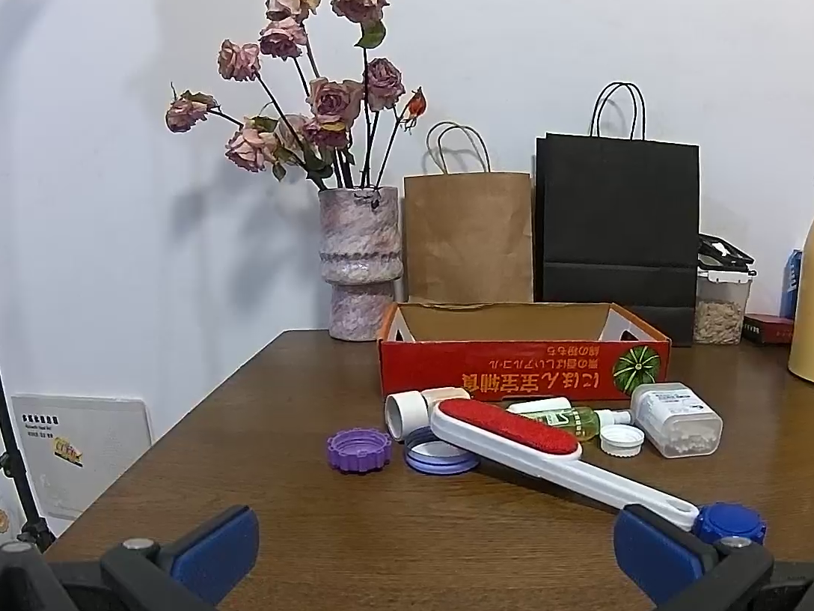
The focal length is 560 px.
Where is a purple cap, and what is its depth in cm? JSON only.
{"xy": [355, 451], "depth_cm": 46.1}
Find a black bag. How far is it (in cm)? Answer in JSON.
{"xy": [617, 204], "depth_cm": 80.6}
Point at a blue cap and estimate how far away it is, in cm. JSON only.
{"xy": [721, 519], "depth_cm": 35.0}
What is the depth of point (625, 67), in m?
0.83
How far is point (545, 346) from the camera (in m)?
0.60
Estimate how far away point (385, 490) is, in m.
0.44
